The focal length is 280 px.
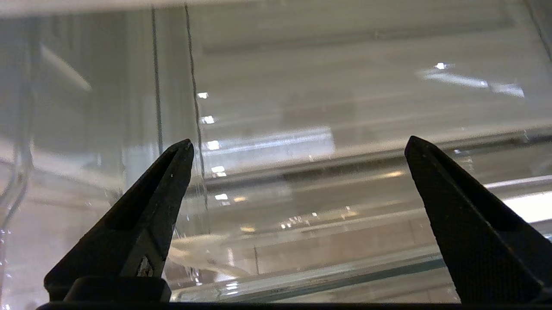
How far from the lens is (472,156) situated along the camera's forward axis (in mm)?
293
